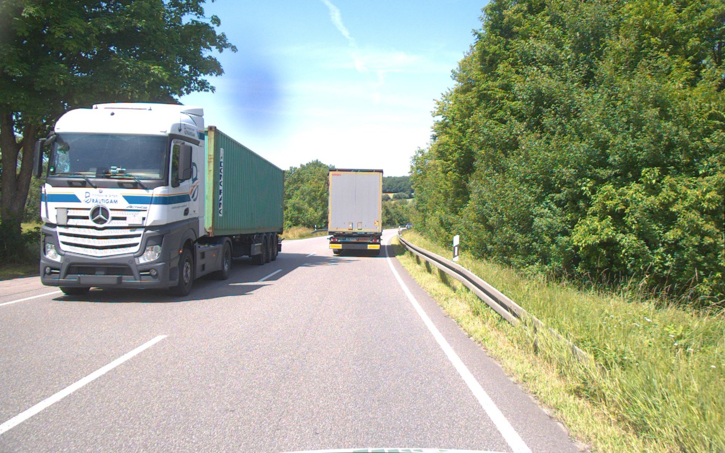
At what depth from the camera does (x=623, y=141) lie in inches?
486

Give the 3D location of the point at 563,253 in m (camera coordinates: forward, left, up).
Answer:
(13.27, -4.26, -0.63)

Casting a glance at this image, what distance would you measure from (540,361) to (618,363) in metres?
1.86

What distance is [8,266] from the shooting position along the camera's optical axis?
771 inches

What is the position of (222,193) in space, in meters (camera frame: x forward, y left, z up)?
(16.02, 3.83, 0.72)

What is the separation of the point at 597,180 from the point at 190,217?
338 inches

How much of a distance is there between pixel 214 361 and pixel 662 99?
9.92 m

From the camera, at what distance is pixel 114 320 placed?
965cm

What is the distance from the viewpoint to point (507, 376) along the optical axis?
6.30 metres

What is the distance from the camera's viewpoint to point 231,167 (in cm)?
1671

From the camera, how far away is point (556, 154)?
13.9 meters

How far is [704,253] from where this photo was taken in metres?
11.1

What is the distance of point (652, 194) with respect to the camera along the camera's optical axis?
37.5 feet

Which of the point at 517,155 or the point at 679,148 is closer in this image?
the point at 679,148

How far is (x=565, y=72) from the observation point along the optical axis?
15.5 metres

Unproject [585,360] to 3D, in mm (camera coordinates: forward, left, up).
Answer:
(5550, -1976, -1197)

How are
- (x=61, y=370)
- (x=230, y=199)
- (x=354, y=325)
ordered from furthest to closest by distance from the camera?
(x=230, y=199) → (x=354, y=325) → (x=61, y=370)

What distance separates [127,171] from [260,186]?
729 cm

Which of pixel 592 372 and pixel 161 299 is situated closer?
pixel 592 372

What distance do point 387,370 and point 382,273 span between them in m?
12.7

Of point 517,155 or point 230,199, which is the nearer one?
point 517,155

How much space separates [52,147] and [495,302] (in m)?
19.3

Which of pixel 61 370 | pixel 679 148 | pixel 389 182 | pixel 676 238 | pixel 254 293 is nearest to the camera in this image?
pixel 61 370
